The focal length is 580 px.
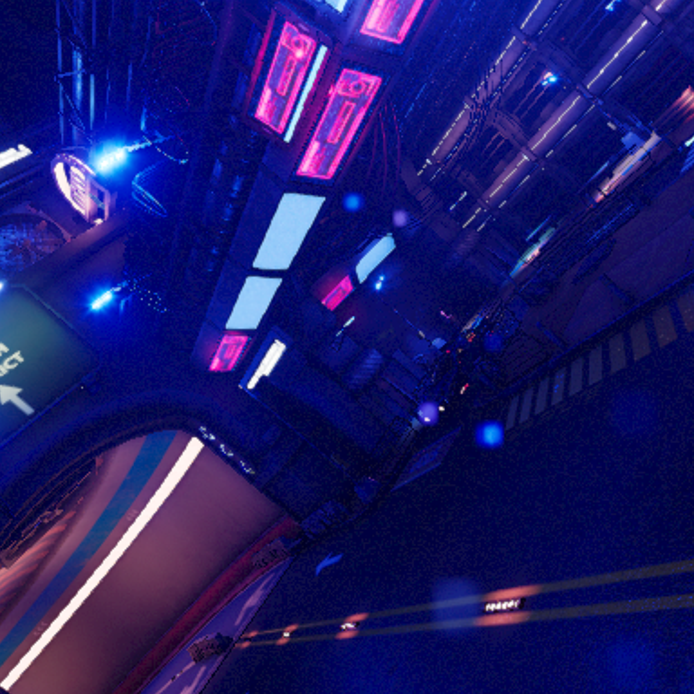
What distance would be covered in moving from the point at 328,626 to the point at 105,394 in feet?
50.7

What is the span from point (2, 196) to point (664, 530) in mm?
34845

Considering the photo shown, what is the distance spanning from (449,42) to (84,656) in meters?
52.1

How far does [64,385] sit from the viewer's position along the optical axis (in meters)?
26.9

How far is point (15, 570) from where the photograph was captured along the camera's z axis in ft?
137

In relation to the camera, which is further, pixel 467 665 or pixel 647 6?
pixel 647 6

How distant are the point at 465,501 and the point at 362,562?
5.97 metres

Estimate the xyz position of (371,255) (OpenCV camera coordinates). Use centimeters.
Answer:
(177, -605, 3731)

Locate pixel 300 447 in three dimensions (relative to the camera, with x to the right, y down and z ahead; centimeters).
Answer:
(-208, 485, 2964)

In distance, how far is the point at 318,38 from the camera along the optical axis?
41.8ft

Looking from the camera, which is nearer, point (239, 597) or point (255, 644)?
point (255, 644)

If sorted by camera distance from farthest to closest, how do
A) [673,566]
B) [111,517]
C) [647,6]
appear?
1. [111,517]
2. [647,6]
3. [673,566]

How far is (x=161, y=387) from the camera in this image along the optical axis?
29.0 metres

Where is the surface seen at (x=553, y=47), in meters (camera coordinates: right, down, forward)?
(11.15, -16.08, 28.76)

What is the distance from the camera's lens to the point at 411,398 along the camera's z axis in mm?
29792

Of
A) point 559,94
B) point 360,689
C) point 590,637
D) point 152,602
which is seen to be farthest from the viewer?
point 152,602

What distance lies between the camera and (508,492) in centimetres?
1336

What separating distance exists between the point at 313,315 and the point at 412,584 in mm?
17742

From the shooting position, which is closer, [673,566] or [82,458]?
[673,566]

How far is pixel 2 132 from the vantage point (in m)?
36.3

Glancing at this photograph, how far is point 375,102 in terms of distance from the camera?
14.6 metres

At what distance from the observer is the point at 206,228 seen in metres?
21.3

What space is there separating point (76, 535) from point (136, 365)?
20.7 m
